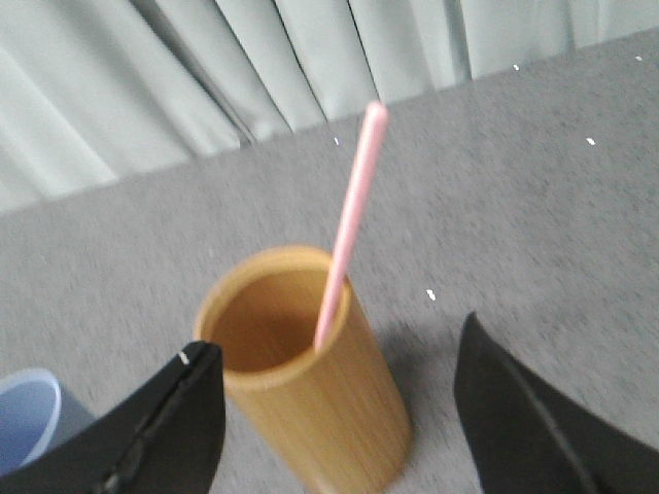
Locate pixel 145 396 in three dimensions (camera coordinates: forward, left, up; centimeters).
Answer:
(8.7, 3.1, -2.8)

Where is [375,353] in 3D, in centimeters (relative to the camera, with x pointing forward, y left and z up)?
(26.4, -2.5, -6.2)

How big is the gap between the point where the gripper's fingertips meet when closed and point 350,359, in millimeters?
125

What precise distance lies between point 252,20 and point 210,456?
1.759 feet

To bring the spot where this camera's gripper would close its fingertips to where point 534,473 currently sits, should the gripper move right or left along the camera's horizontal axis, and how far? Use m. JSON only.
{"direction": "right", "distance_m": 0.028}

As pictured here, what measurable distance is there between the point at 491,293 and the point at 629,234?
0.107m

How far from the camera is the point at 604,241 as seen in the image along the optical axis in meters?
0.370

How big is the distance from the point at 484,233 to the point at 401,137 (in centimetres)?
18.6

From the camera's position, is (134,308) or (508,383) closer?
(508,383)

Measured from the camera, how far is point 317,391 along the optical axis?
231 millimetres

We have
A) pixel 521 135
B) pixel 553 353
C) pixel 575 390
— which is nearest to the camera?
pixel 575 390

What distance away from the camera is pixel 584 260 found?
36.4 cm

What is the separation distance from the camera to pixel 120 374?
444 millimetres

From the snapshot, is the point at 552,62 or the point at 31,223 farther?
the point at 31,223

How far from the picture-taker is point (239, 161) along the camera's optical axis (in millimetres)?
644

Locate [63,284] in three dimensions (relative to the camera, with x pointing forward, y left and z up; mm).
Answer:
(581, 299, -56)

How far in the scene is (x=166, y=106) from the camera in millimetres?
645

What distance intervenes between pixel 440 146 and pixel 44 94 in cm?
48.3

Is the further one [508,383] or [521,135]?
[521,135]

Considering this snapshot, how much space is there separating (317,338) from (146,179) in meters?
0.538

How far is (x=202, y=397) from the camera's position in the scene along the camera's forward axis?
10.0 centimetres

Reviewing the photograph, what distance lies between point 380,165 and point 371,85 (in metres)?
0.123

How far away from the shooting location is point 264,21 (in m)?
0.559

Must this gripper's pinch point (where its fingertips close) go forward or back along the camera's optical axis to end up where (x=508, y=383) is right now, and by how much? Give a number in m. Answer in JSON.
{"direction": "back", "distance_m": 0.029}

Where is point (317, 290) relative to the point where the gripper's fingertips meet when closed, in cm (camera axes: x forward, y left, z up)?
(16.5, 0.8, 0.1)

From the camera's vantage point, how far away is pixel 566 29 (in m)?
0.554

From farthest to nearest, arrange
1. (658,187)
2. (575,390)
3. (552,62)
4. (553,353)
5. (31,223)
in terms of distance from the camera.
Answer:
1. (31,223)
2. (552,62)
3. (658,187)
4. (553,353)
5. (575,390)
